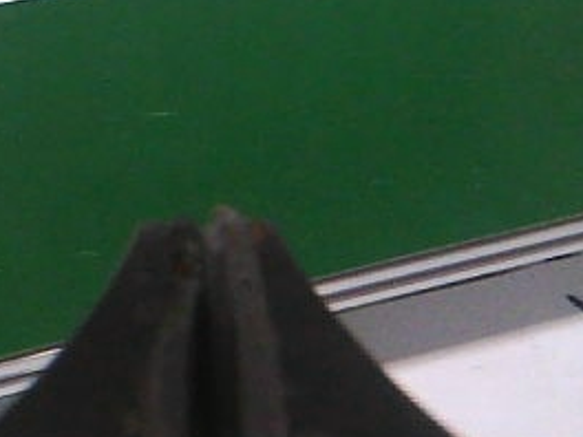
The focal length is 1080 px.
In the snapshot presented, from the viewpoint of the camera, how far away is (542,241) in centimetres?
37.5

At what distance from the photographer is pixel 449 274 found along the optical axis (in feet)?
1.227

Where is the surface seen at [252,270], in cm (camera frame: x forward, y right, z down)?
(10.4, -0.4, 0.5)

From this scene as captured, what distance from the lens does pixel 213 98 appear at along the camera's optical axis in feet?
1.285

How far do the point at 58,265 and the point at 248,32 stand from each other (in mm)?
122

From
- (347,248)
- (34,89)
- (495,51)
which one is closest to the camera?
(347,248)

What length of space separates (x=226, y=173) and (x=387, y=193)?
55 millimetres

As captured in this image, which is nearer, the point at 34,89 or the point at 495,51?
the point at 34,89

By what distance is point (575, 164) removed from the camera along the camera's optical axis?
388 mm

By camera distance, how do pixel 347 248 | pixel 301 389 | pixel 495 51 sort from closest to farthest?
pixel 301 389, pixel 347 248, pixel 495 51

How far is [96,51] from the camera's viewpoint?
1.307 ft

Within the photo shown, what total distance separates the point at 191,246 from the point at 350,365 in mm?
26

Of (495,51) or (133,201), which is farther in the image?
(495,51)

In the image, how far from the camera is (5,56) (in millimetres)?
393

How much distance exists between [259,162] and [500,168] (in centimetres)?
8.3

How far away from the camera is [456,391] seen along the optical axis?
41.5 centimetres

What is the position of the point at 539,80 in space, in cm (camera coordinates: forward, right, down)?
(40.9, 9.2, -5.2)

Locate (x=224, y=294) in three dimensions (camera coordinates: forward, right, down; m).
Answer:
(0.105, -0.006, 0.007)

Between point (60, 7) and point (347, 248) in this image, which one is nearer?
point (347, 248)

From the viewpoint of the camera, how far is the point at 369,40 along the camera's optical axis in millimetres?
414

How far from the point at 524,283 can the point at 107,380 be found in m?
0.373

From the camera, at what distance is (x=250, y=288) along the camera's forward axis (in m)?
0.101
